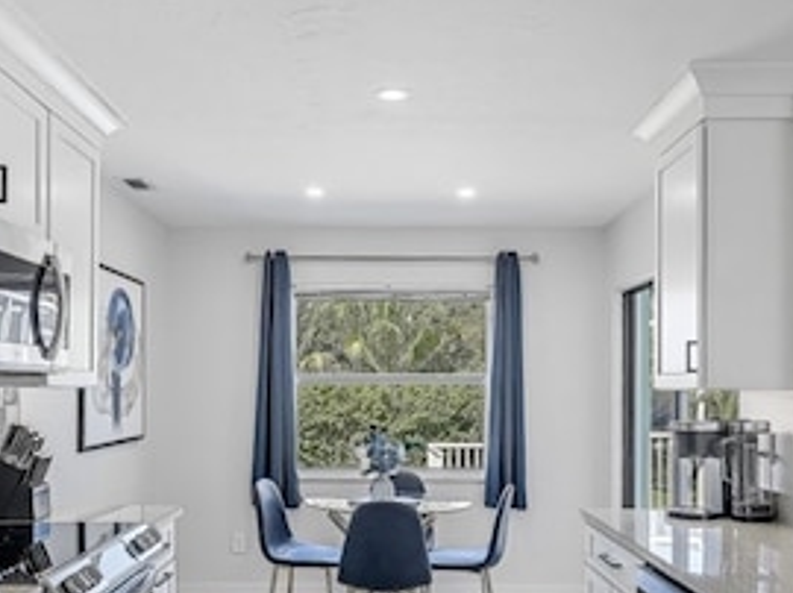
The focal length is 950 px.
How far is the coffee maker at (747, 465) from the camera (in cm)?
327.9
